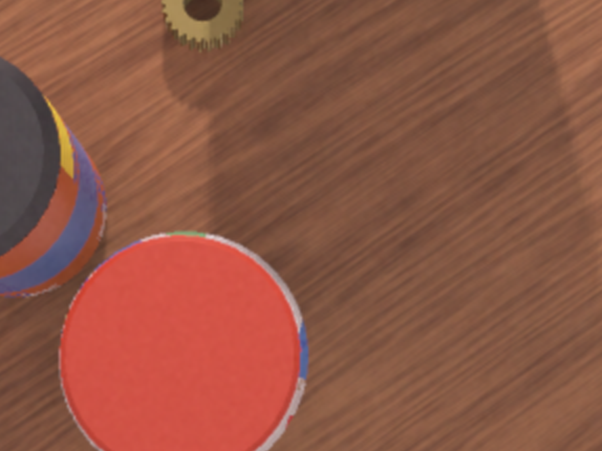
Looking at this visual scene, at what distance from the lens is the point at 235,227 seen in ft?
1.52

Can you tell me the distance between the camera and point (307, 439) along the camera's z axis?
455mm

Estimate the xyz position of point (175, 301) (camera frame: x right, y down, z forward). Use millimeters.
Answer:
(-37, 22, 358)

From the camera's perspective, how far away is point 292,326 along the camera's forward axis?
0.36 meters

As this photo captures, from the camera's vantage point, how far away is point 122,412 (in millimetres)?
353

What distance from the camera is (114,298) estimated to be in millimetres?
357

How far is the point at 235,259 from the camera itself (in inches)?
14.17

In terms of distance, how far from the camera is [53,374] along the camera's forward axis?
0.45m

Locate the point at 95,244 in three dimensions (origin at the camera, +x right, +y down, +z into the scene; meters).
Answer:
(-0.076, 0.007, 0.449)

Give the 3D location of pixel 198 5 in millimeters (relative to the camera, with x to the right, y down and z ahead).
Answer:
(-40, -86, 473)

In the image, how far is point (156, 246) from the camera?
14.15 inches

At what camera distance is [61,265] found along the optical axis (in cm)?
41.8
